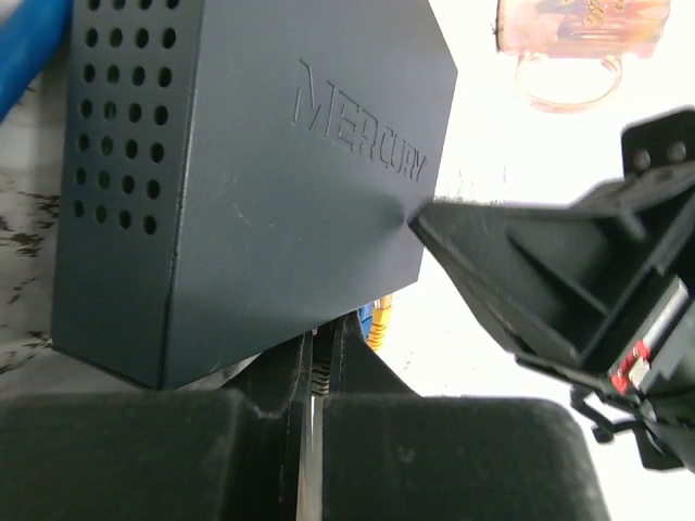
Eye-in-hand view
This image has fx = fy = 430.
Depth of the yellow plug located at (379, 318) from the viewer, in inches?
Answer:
~7.7 inches
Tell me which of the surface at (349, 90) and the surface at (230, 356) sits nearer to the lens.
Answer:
the surface at (230, 356)
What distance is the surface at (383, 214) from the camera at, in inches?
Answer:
~5.3 inches
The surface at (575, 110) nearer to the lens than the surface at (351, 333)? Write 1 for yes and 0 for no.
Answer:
0
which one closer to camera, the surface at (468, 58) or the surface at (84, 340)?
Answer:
the surface at (84, 340)
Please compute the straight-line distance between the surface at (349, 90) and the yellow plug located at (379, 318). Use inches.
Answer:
~4.7 inches
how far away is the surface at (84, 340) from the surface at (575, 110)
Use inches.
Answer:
~15.2 inches
